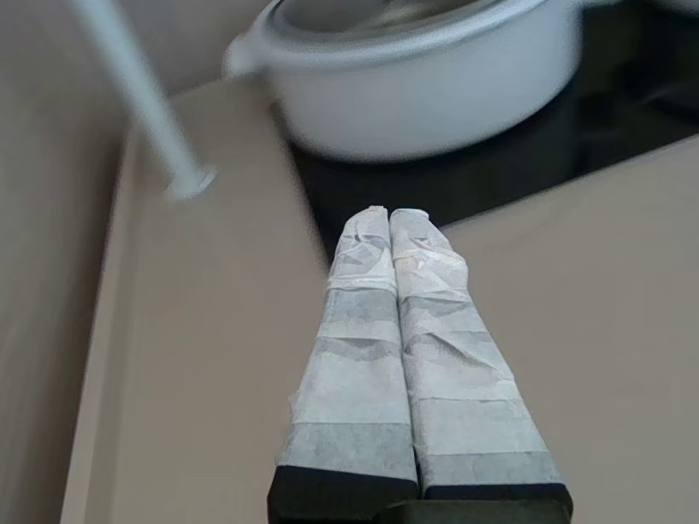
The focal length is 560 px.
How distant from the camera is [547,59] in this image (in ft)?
1.638

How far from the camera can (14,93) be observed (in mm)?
523

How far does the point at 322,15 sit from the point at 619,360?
52.8cm

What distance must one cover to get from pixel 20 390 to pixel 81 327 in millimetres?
103

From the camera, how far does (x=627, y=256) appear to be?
1.315ft

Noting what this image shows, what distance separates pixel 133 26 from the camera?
2.389ft

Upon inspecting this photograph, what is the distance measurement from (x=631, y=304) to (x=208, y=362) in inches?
11.74

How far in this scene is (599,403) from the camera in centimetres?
32.6

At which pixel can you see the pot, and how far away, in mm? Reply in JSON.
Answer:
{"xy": [428, 100], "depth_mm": 490}

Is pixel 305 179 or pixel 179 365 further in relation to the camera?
pixel 305 179

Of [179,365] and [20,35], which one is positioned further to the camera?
[20,35]

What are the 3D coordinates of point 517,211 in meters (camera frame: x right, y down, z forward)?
(0.137, -0.041, 0.459)

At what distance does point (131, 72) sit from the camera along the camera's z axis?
0.520 m

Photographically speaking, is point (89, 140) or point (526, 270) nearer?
point (526, 270)

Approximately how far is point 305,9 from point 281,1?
0.031 metres

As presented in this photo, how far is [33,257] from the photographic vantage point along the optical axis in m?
0.463

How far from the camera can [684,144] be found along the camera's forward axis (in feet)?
1.563

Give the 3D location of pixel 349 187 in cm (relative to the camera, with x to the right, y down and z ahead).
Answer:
(-0.1, -7.1, 53.5)
